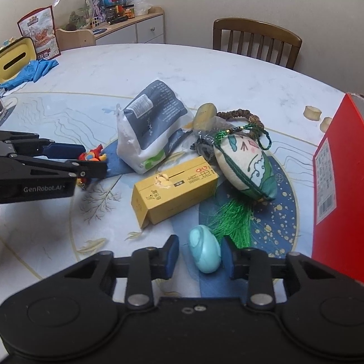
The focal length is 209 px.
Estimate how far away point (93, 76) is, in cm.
34.3
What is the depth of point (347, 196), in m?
0.135
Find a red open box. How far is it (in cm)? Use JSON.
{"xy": [351, 202], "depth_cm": 12.8}
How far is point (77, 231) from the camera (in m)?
0.167
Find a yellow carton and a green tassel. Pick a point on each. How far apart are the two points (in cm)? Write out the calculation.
Yellow carton: at (175, 191), depth ≈ 16.4 cm
Green tassel: at (244, 168), depth ≈ 16.1 cm
Difference in the image plane ≈ 5.8 cm
Depth difference = 16.4 − 16.1 = 0.3 cm
Straight-line distance = √(difference in the image plane² + depth difference²) = √(5.8² + 0.3²) = 5.8 cm
